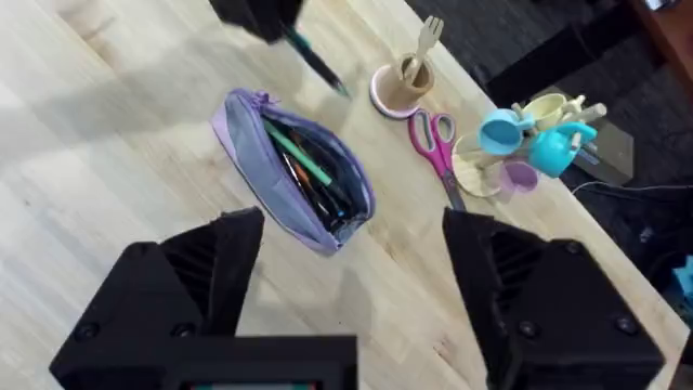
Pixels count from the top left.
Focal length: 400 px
1. Between the surface at (462, 52) and the surface at (187, 205), how far is it? Use a full sentence.
The distance from the surface at (187, 205) to the surface at (462, 52) is 165.6 centimetres.
2. How far is the fork at (428, 38) from where the picture was taken? Tell me briefly.
The fork at (428, 38) is at a depth of 50.5 centimetres.
3. What distance is the surface at (607, 72) from the camera at? Use a full sentence.
Judging by eye, the surface at (607, 72) is 214.8 centimetres from the camera.
4. Is the surface at (462, 52) nearer the camera than the surface at (187, 205) is?
nope
5. Distance from camera to the surface at (641, 267): does it exceed 300 centimetres?
nope
